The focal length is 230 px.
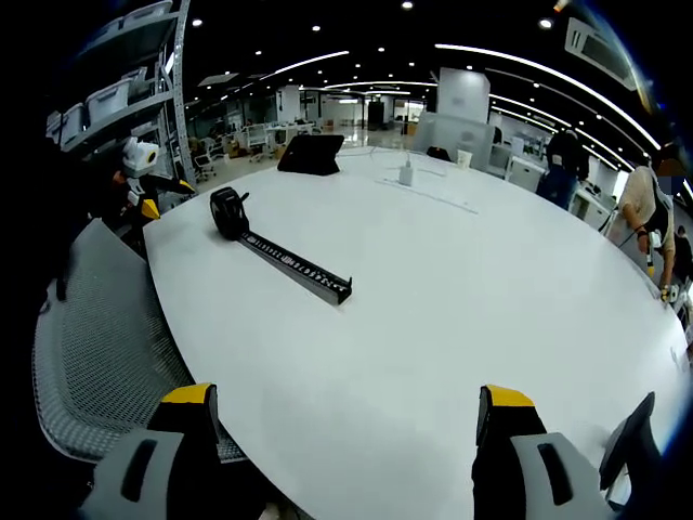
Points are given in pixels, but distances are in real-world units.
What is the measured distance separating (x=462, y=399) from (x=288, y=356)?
6.49 inches

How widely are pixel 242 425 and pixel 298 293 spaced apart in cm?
16.1

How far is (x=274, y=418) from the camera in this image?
6.08 inches

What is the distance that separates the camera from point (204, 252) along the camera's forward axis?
0.34 metres

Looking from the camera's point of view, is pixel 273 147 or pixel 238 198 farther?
pixel 273 147

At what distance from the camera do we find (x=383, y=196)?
47.9 cm

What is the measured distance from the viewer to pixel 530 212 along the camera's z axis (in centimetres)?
47.6

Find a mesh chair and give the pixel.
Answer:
(99, 359)

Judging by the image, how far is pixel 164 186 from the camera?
1.110ft

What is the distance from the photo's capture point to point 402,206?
440 mm

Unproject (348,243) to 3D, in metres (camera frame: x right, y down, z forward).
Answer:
(-0.002, -0.047, 0.340)

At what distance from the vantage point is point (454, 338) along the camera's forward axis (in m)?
0.21

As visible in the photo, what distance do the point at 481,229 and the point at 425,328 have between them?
27.9 centimetres

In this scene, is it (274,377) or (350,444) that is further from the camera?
(274,377)

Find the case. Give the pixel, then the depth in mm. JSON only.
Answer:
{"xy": [229, 211], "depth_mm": 341}

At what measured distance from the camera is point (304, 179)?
1.912 feet

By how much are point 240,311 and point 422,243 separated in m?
0.27

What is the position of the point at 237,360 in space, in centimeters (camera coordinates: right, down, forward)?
(-11.0, 8.3, 19.5)

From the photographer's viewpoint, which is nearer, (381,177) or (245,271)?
(245,271)
